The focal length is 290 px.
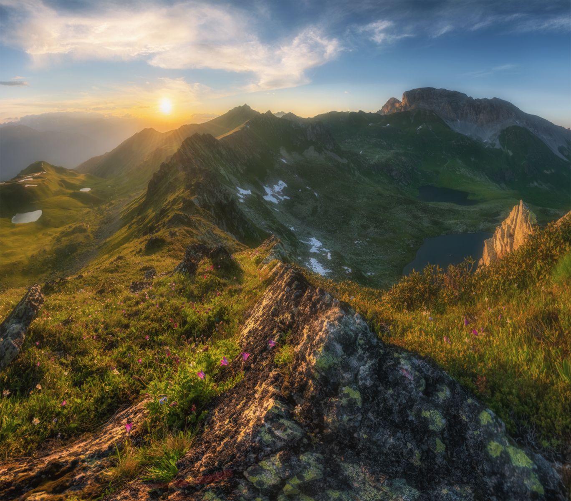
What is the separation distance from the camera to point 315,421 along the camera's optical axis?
4.55m

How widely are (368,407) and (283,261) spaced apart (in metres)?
12.3

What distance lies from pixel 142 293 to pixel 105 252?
181 feet

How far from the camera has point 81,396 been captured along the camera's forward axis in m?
6.98

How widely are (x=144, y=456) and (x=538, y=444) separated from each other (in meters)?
5.43

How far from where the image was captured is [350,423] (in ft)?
14.5

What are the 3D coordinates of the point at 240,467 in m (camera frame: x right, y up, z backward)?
(-0.63, -3.00, -4.04)

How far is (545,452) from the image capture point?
3.57 meters

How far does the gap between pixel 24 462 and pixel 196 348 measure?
3822mm

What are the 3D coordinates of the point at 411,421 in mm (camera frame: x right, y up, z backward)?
(1862, -2527, -4309)

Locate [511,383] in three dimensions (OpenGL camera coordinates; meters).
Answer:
(3.27, -1.92, -4.23)

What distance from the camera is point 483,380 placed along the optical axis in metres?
4.32

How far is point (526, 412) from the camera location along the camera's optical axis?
3.92 meters

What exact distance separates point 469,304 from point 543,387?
146 inches

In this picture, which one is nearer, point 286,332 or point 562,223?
point 286,332

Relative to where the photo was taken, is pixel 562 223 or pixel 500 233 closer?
pixel 562 223

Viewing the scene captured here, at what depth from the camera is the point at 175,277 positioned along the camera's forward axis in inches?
576

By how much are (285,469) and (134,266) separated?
28967 mm

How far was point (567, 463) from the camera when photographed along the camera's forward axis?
3.40 metres

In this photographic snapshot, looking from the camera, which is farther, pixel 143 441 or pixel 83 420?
pixel 83 420

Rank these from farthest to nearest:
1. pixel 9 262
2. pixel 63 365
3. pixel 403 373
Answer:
pixel 9 262 > pixel 63 365 > pixel 403 373

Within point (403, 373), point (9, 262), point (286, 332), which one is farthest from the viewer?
point (9, 262)

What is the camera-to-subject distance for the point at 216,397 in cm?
548
